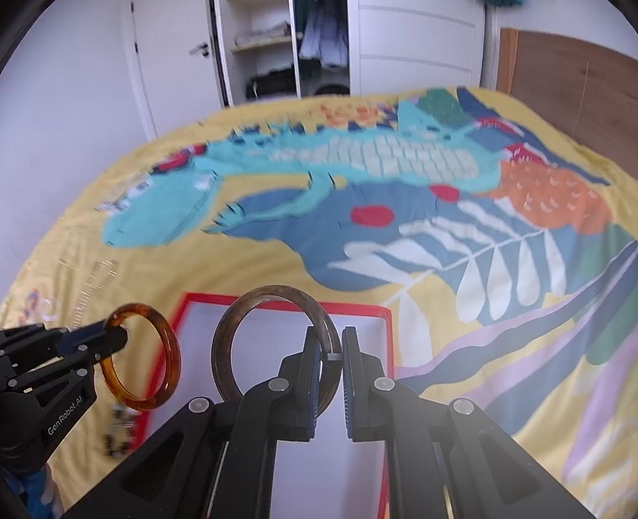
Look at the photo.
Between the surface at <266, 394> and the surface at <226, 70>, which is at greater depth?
the surface at <226, 70>

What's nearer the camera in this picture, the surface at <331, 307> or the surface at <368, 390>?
the surface at <368, 390>

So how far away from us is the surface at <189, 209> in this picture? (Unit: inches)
~17 inches

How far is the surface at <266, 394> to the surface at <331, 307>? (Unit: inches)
~6 inches

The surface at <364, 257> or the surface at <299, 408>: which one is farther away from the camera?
the surface at <364, 257>

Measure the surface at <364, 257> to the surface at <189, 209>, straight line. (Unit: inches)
~13 inches

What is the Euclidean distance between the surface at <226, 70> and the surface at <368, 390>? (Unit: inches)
~60 inches

